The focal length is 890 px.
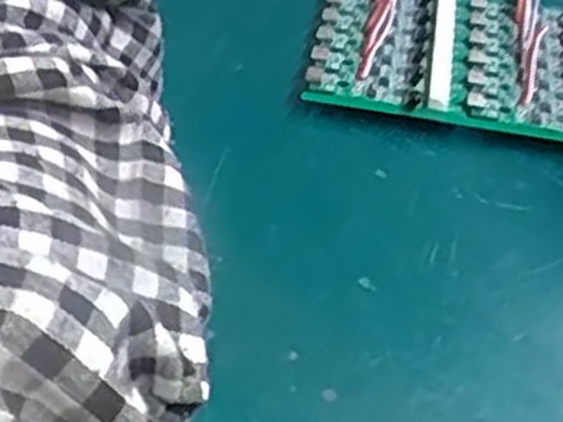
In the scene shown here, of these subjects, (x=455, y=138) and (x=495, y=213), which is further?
(x=455, y=138)

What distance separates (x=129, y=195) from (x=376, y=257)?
99 millimetres

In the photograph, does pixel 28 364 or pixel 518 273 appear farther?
pixel 518 273

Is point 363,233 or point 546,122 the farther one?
point 546,122

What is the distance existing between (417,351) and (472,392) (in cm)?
2.0

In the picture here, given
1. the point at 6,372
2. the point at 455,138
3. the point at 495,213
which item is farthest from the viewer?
the point at 455,138

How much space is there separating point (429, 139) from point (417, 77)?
2.8 centimetres

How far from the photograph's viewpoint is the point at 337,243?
0.975 ft

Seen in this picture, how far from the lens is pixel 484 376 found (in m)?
0.26

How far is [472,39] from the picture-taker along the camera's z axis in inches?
15.05

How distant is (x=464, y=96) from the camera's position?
35.1 cm

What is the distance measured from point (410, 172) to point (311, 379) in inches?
4.10

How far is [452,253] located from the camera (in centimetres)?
30.0

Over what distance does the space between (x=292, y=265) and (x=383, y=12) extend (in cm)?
14.4

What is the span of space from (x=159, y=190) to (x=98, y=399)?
0.09 metres

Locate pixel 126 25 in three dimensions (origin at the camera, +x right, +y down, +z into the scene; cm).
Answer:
(-5.0, -5.9, 28.6)

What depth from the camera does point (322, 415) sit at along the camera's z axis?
0.807 feet

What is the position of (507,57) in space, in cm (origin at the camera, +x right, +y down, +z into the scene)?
(9.2, -6.2, 37.0)

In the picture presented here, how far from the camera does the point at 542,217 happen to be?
314mm

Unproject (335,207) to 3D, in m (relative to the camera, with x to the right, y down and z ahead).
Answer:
(0.019, -0.001, 0.316)

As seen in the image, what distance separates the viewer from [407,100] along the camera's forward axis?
0.35 m

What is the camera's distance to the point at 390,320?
0.901 ft

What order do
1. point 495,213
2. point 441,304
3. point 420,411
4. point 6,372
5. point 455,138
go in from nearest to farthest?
point 6,372 → point 420,411 → point 441,304 → point 495,213 → point 455,138
